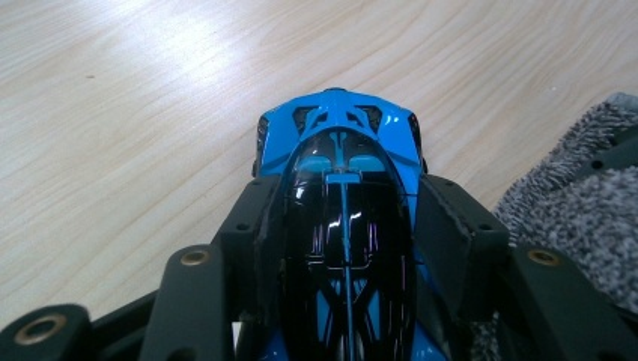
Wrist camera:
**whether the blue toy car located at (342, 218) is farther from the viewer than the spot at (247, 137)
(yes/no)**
no

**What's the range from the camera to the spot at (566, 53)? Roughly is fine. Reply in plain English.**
The distance from the camera to the spot at (566, 53) is 19 centimetres.

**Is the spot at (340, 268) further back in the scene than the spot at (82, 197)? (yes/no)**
no

